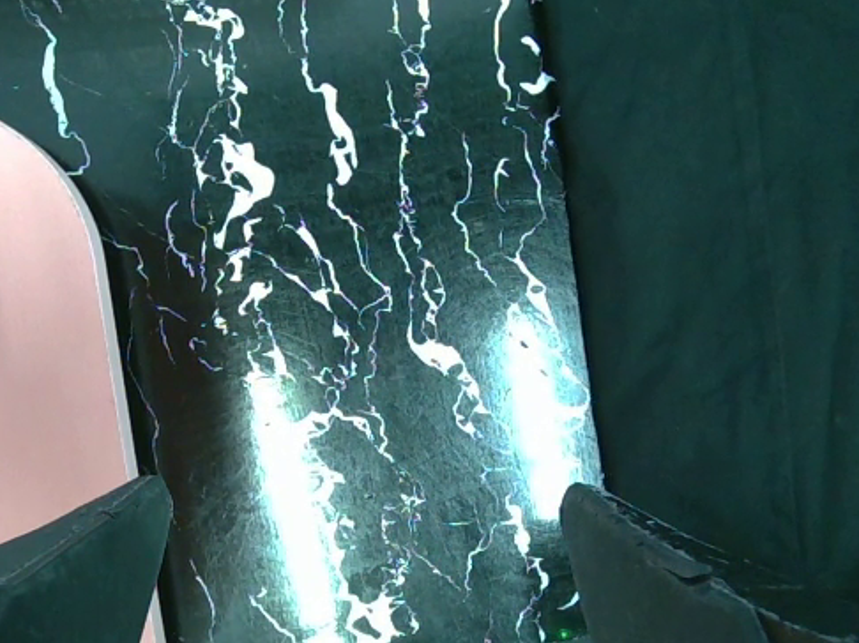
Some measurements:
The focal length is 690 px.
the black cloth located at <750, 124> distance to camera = 36.2 centimeters
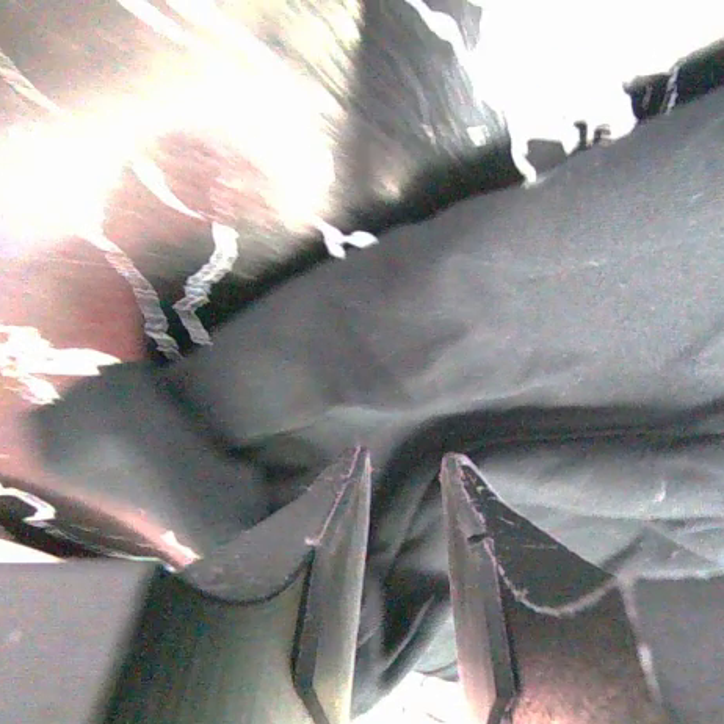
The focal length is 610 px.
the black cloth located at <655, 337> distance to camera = 16.4 centimeters
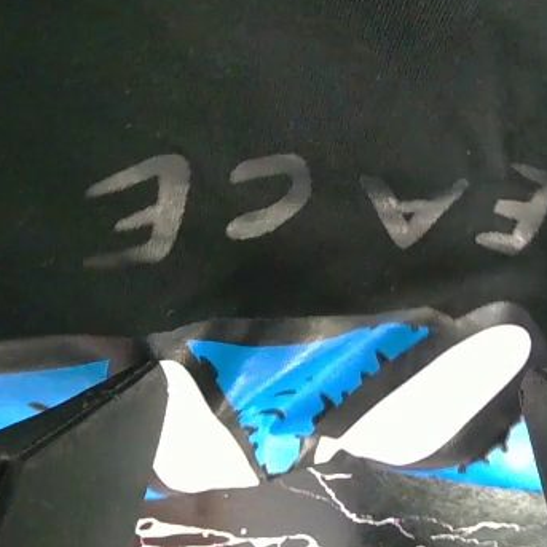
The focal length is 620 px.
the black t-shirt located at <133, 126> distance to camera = 11.6 centimeters
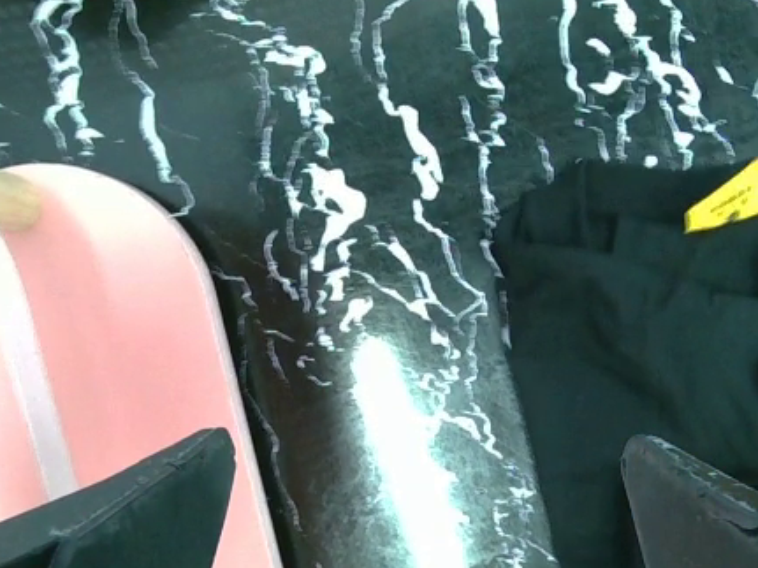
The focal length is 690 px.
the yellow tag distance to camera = 36.2 centimeters
